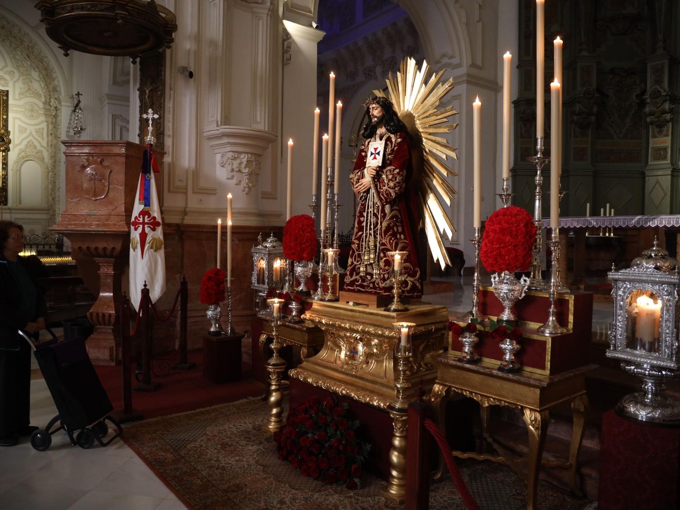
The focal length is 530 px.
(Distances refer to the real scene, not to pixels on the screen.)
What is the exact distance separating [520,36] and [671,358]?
31.9 feet

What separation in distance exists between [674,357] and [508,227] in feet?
2.98

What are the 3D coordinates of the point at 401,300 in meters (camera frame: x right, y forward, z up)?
(0.41, 3.54, -0.31)

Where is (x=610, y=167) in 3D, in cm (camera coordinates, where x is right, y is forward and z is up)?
(537, 1063, 173)

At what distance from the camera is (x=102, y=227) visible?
5581 mm

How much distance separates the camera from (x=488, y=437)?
3459 mm

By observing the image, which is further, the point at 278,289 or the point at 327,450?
the point at 278,289

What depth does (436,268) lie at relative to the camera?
9.68 meters

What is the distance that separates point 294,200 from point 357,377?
13.4 ft

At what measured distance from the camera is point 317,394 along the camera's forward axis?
366cm

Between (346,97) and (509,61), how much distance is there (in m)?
12.9

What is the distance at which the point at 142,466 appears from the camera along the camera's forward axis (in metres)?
3.30

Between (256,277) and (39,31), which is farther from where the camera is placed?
(39,31)

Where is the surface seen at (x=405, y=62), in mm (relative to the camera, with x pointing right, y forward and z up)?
(456, 3719, 1345)

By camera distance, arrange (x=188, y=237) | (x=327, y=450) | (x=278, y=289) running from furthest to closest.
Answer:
(x=188, y=237) > (x=278, y=289) > (x=327, y=450)

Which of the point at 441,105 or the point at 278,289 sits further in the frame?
the point at 441,105

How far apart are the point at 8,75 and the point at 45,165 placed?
2.02 meters

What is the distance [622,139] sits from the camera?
1063 centimetres

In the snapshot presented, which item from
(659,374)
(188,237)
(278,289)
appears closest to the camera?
(659,374)

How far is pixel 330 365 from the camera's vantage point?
3.70 metres

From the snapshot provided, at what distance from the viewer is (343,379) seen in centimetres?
353

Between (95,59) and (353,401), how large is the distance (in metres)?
10.7

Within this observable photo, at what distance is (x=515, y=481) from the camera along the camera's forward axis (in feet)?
10.4
